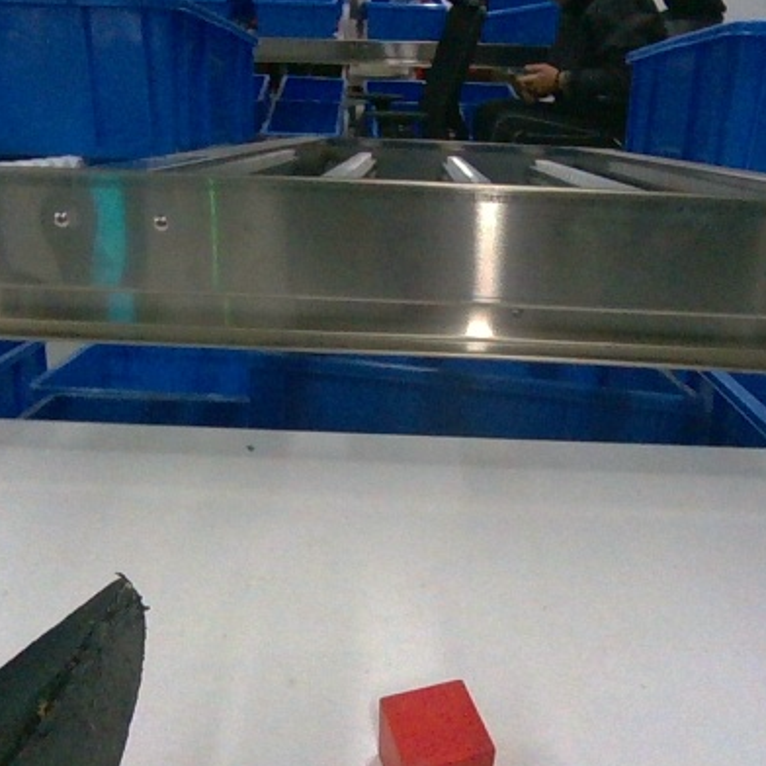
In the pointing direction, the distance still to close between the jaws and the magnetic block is 11.5 centimetres.
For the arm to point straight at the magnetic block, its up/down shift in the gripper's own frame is 17.4 centimetres down.
